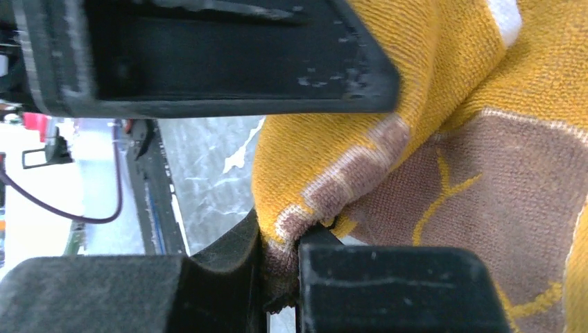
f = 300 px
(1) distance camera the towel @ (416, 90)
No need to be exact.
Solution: 9 cm.
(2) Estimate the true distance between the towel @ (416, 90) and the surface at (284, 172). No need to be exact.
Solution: 5 cm.
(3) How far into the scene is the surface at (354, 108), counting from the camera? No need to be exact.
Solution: 8 cm.
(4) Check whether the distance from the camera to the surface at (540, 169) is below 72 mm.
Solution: No.
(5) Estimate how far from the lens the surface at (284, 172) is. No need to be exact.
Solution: 10 cm.
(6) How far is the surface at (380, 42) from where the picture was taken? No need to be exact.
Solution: 8 cm.
